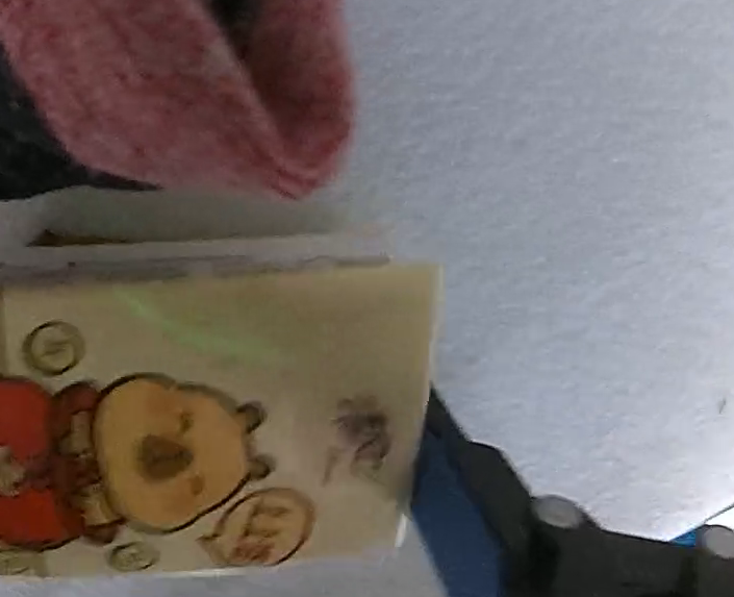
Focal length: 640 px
Q: From the camera's point of view, is the spot at (161, 452) more than 5 centimetres away? Reply YES or NO.
A: YES.
Q: From the camera's point of view, is the spot at (351, 227) more than 22 centimetres away? Reply YES or NO.
A: NO.
Q: From the camera's point of view, is the spot at (571, 210) more than 8 centimetres away? Reply YES or NO.
A: YES.
Q: From the camera's point of view, is the spot at (693, 178) more than 7 centimetres away? Reply YES or NO.
A: YES.
